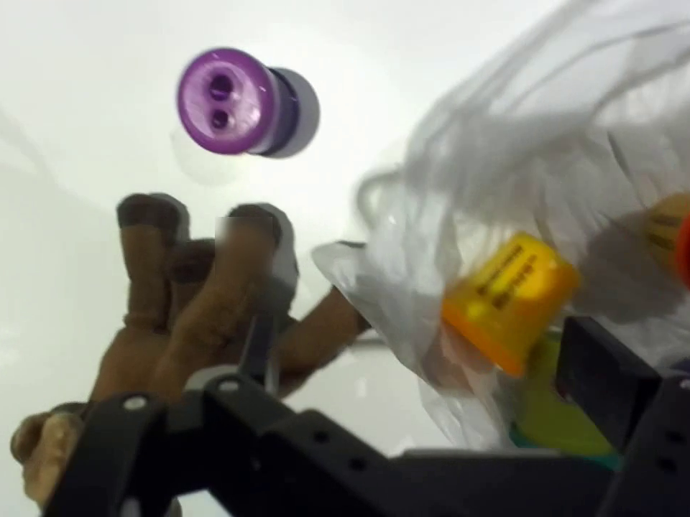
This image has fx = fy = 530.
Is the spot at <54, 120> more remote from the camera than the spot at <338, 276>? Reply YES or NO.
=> YES.
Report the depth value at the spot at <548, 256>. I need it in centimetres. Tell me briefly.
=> Somewhere near 24.3 centimetres.
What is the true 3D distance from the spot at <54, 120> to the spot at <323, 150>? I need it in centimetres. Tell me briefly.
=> About 16.0 centimetres, straight-line.
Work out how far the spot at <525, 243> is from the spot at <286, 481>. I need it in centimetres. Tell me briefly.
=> Approximately 19.0 centimetres.
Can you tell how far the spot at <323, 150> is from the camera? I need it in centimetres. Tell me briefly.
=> Around 28.3 centimetres.
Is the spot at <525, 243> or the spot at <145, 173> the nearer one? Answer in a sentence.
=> The nearer one is the spot at <525, 243>.
